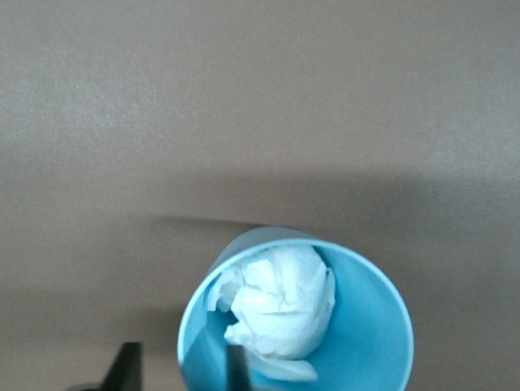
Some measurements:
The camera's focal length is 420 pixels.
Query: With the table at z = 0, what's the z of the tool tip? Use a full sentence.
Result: The tool tip's height over the table is 5.8 centimeters.
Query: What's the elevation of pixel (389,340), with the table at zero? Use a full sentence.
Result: Measured up from the table, pixel (389,340) is at 7.0 centimeters.
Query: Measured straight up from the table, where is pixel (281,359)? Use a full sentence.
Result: Pixel (281,359) is 3.9 centimeters above the table.
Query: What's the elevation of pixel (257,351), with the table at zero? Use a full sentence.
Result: Pixel (257,351) is 4.0 centimeters above the table.
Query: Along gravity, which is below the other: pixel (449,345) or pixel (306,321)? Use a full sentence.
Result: The one that's lower is pixel (449,345).
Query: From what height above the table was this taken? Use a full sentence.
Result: The camera is 20.9 centimeters above the table.
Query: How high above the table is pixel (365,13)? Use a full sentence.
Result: Relative to the table, the height of pixel (365,13) is 0.0 centimeters.
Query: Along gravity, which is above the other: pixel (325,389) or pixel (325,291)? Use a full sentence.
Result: The one that's higher is pixel (325,389).
